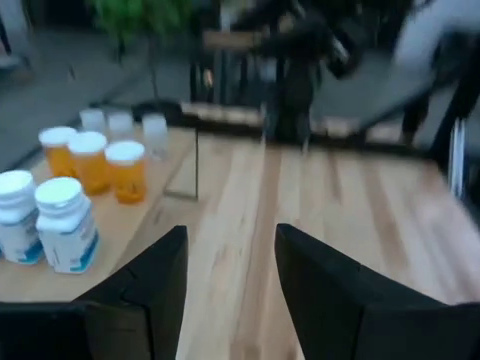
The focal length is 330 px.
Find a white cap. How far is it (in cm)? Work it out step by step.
Position in the image: (125, 151)
Endpoints: (105, 153), (143, 153)
Span in pixels = 143 - 105 = 38 px
True span ~ 4.3 cm
Depth = focal length * true span / span in pixels = 330 * 4.3 / 38 = 37.3 cm
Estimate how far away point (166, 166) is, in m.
0.473
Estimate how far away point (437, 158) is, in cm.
78.3
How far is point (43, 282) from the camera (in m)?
0.298
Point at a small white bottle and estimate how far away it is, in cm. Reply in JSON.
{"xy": [65, 224], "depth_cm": 27.5}
